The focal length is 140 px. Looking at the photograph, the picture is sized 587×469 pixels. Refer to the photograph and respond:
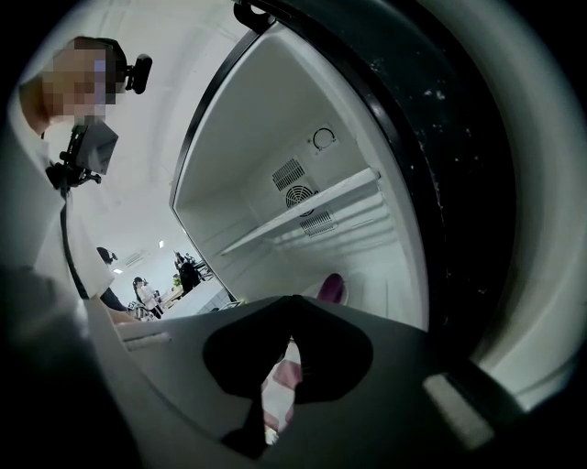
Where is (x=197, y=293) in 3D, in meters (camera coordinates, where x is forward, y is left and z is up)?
(1.369, 1.145, -0.736)

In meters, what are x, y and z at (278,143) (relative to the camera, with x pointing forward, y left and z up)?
(0.270, 0.035, 0.192)

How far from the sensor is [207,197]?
1.056 ft

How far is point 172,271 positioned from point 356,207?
5.464 metres

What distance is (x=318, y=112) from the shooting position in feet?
0.693

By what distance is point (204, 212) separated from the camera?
319 mm

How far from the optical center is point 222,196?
14.25 inches

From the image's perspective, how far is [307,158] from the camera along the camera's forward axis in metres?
0.288

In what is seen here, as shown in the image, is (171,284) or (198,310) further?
(171,284)

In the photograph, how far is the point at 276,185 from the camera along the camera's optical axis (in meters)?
0.358

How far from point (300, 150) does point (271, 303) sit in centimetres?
30.8

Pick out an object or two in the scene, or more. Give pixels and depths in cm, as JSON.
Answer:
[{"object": "vent", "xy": [296, 195], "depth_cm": 33.9}, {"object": "white shelf", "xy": [316, 201], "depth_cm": 15.3}]

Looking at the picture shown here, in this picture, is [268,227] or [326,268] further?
[326,268]

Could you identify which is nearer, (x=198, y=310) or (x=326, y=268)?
(x=326, y=268)

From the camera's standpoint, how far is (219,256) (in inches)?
12.70

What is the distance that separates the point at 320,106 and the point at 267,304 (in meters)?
0.300

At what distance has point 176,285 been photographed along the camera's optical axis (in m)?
2.906

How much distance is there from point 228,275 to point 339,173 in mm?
356
